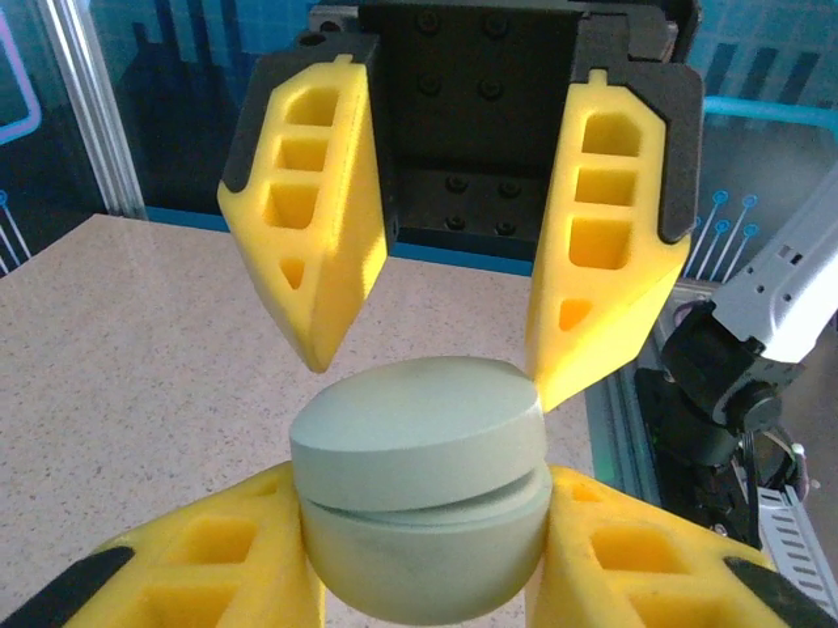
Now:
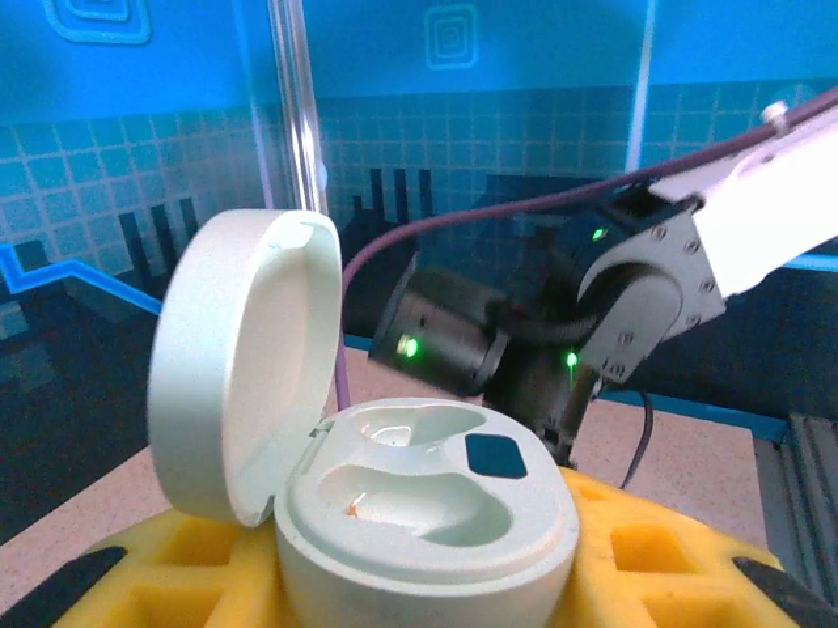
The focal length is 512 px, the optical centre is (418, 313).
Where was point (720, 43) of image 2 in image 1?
out of view
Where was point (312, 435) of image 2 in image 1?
moved
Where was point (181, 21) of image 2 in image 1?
out of view
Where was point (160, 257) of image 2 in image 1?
out of view
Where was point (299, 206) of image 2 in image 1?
[51, 31]
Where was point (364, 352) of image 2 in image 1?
[175, 227]
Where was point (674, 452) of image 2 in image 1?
[507, 309]
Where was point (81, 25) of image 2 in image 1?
out of view
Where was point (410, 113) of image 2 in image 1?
out of view
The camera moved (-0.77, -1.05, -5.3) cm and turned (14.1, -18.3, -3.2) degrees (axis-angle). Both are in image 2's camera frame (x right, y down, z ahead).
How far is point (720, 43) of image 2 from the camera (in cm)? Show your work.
In image 1: out of view, so can't triangulate
Estimated depth ≈ 54.7 cm
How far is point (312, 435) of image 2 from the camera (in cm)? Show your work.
In image 1: it moved, so can't triangulate
Estimated depth ≈ 8.1 cm
